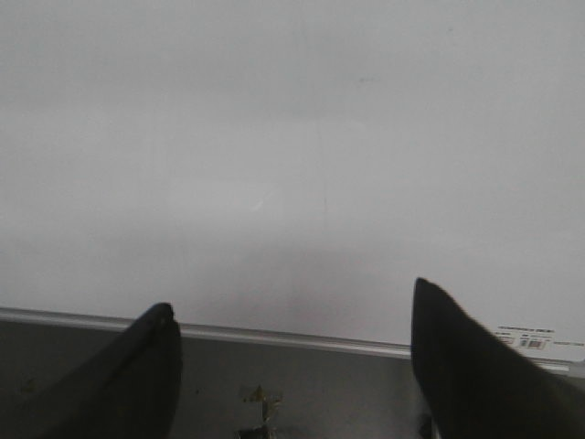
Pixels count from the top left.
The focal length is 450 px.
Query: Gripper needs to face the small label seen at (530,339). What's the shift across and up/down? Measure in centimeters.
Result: 20.2 cm right, 17.1 cm down.
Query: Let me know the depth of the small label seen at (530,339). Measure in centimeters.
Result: 39.0 cm.
